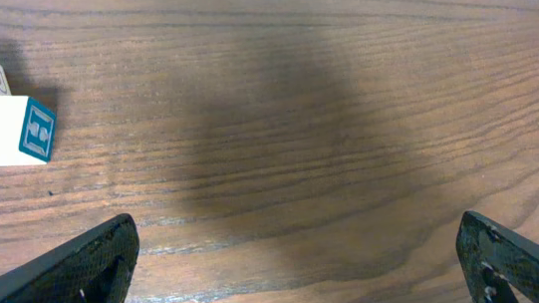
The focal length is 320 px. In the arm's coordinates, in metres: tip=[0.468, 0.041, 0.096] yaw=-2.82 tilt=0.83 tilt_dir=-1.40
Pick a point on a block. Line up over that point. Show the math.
Block: pixel (16, 123)
Going straight down, the gripper lands at: (262, 248)
Offset right in the picture ≈ -0.129 m
Offset up in the picture ≈ 0.057 m
Picture right, in the arm's axes = (cos(yaw), sin(yaw)) = (cos(-2.82), sin(-2.82)) = (-0.949, -0.316)
Picture up, in the arm's axes = (-sin(yaw), cos(yaw)) = (0.316, -0.949)
Move = offset right × picture right + offset up × picture up = -0.129 × (-0.949, -0.316) + 0.057 × (0.316, -0.949) = (0.140, -0.013) m
New position = tip + move = (0.468, 0.041) + (0.140, -0.013) = (0.608, 0.028) m
Distance to move = √(0.140² + (-0.013)²) = 0.141 m
Lined up before moving (within 0.02 m)? 0.141 ≥ 0.02, so no
